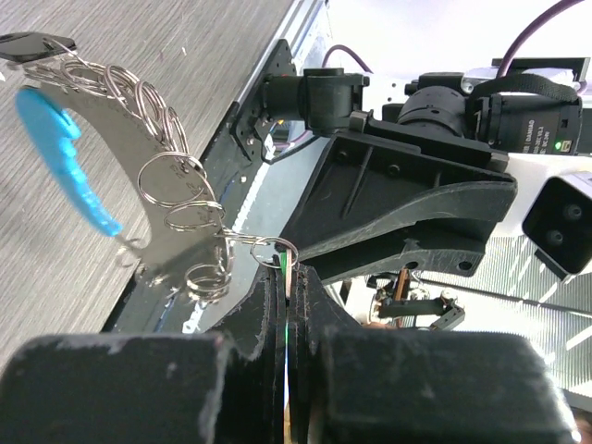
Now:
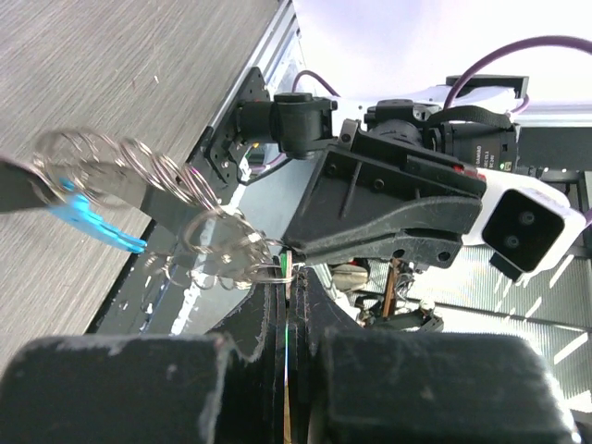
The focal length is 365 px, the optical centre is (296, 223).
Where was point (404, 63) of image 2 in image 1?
[438, 37]
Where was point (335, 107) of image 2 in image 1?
[367, 83]
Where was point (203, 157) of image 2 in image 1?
[229, 134]
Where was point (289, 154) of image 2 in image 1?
[316, 132]
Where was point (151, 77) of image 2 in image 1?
[178, 49]
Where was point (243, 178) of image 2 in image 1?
[267, 156]
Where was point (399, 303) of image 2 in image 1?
[412, 284]
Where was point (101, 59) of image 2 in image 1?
[129, 29]
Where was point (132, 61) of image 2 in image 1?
[160, 31]
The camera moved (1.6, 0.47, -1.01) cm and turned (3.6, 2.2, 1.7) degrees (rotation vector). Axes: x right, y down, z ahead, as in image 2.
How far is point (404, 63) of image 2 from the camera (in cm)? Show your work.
Match in image 1: (438, 37)
Lens distortion: small
With the camera's turn undone = (438, 37) rotated by (-3.6, -2.2, -1.7) degrees = (413, 64)
Shift in x = 413 - 404 = 9 px, too small to triangulate
Depth ≈ 74.6 cm
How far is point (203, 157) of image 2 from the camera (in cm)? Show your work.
Match in image 1: (229, 134)
Lens distortion: small
With the camera's turn undone = (229, 134) rotated by (-3.6, -2.2, -1.7) degrees = (213, 160)
Shift in x = 213 - 203 = 10 px
Pixels from centre = 213 - 296 = -83 px
Depth = (focal length · move right - pixels from centre · move ahead) / shift = (365 · 1.6 - (-83) · (-1.01)) / 10 = (584 - 83.83) / 10 = 500.17 / 10 = 50.0 cm
